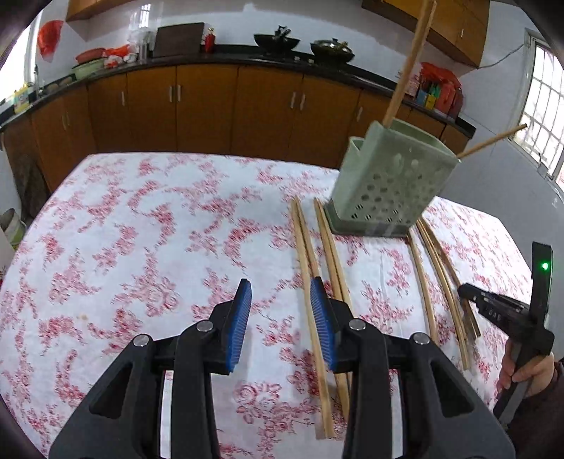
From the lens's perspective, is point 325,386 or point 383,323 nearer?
point 325,386

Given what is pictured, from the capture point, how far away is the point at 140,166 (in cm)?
28.0

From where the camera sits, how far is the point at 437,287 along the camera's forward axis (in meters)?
0.225

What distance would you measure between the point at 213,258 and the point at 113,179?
0.222 meters

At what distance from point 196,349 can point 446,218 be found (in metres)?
0.482

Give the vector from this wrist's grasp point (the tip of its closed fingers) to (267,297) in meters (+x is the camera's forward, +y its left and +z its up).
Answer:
(0.055, 0.013, -0.025)

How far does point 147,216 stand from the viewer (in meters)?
0.221

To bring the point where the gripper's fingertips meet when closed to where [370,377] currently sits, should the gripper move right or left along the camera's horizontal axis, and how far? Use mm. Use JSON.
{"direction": "right", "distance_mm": 28}

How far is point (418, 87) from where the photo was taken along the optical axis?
133.4 cm

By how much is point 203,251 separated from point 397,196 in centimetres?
21.8

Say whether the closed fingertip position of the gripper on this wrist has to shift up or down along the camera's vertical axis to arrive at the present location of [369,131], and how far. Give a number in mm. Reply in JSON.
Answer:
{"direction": "up", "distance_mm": 126}

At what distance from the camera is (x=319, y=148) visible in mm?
1375

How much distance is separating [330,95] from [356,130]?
29.9 cm

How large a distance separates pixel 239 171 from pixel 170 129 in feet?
4.023

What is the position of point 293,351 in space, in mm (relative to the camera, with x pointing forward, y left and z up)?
(155, -10, -98)

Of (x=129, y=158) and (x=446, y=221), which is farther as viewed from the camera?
(x=446, y=221)

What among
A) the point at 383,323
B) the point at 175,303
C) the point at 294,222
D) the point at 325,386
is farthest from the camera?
the point at 294,222

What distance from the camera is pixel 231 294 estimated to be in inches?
7.13

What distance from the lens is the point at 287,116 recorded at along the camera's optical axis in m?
1.201

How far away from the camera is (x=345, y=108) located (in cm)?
116.5

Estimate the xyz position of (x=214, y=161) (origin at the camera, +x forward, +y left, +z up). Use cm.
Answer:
(31.3, 10.3, 10.5)

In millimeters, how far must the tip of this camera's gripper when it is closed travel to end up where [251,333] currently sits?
62

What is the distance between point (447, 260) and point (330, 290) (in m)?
0.221

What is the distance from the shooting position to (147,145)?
1.223 metres

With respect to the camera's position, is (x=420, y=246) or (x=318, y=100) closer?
(x=420, y=246)

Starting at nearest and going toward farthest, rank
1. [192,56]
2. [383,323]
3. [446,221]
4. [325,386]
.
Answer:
[325,386]
[383,323]
[446,221]
[192,56]

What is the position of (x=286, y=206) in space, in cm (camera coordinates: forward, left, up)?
(27.5, -0.6, 2.9)
